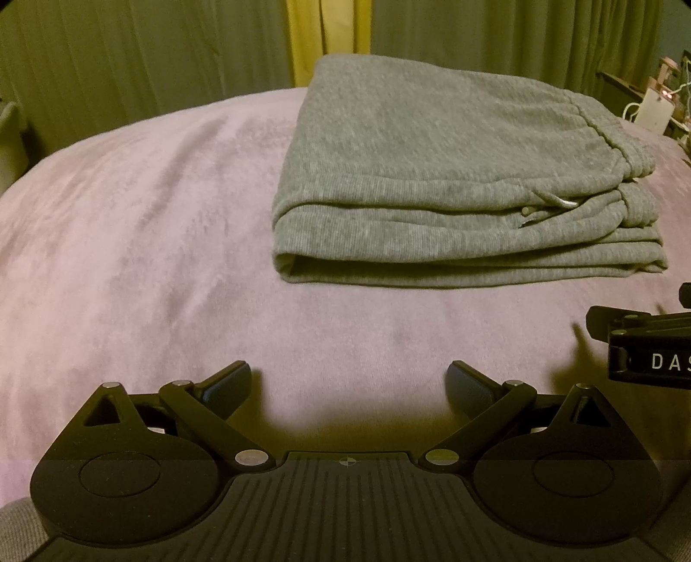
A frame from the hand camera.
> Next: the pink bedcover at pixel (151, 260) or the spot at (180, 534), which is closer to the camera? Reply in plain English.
Looks like the spot at (180, 534).
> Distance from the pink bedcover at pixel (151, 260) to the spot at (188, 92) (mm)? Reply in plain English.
Around 1063 millimeters, point to point.
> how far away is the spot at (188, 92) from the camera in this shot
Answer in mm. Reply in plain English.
901 millimeters, roughly.
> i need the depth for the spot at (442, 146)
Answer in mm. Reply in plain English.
It's about 227 millimeters away.
